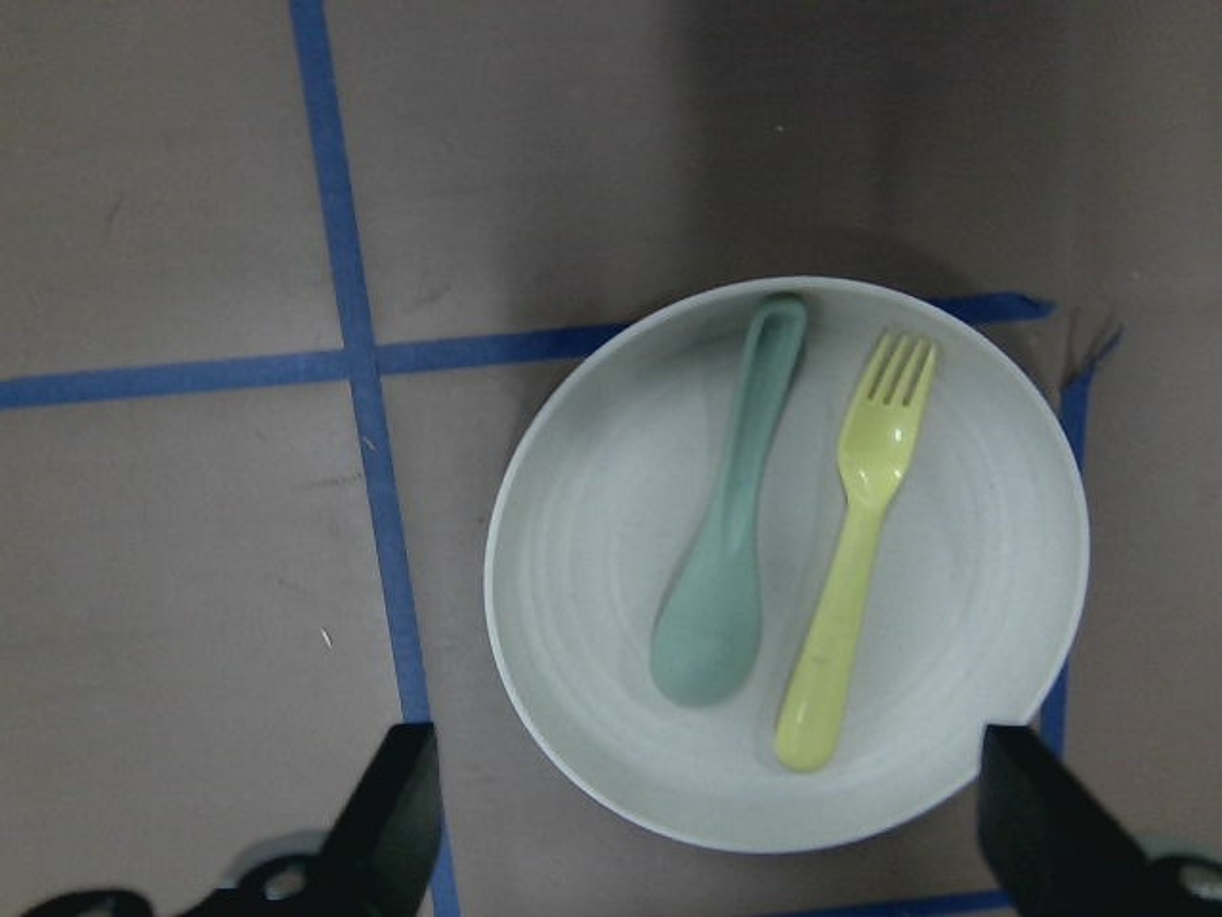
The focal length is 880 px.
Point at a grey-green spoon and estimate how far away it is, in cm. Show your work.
Position in the image: (707, 631)
Edge pixels: (685, 703), (805, 324)
Apparent span = √((805 - 685)² + (703 - 324)²) = 398 px
Real span ≈ 13.5 cm
Depth = focal length × real span / apparent span = 880 × 13.5 / 398 = 29.8 cm
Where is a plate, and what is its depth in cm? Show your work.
Position in the image: (974, 610)
Edge pixels: (571, 777), (997, 350)
Apparent span = √((997 - 571)² + (777 - 350)²) = 603 px
Real span ≈ 19.8 cm
Depth = focal length × real span / apparent span = 880 × 19.8 / 603 = 28.9 cm
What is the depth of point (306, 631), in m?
0.295
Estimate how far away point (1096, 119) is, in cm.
27.1
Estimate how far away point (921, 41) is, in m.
0.264
